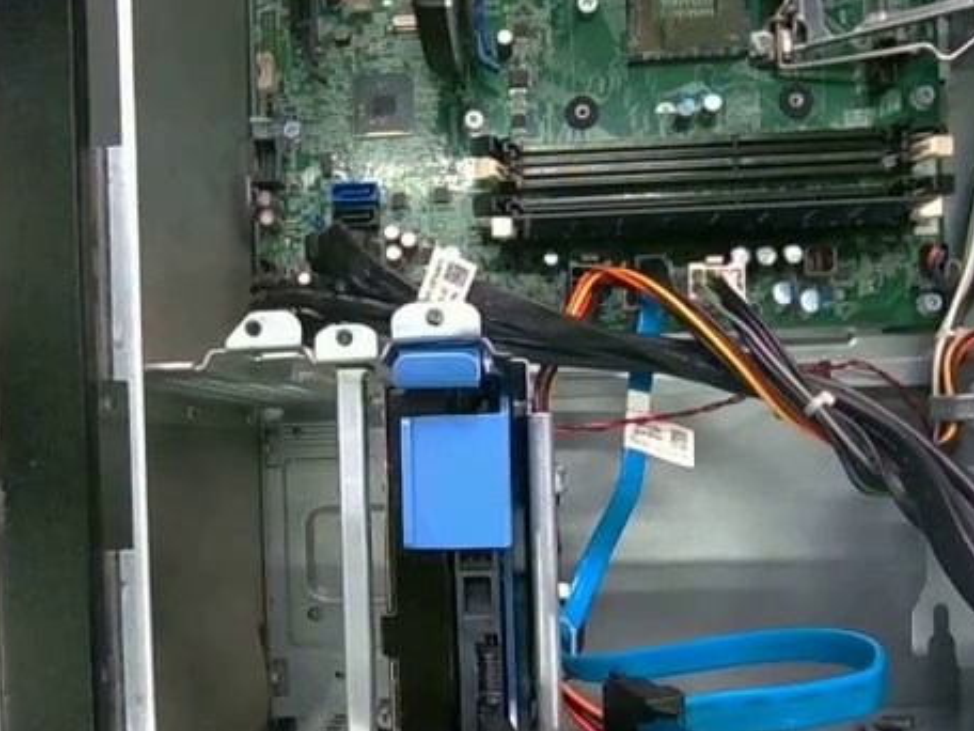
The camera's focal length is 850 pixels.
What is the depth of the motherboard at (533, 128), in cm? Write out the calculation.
True span ≈ 24.0 cm
Edges: (253, 128), (940, 128)
Apparent span = 940 - 253 = 687 px
Distance from the camera = focal length × true span / apparent span = 850 × 24.0 / 687 = 29.7 cm
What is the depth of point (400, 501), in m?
0.168
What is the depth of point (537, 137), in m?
0.304
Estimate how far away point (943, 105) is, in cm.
29.7
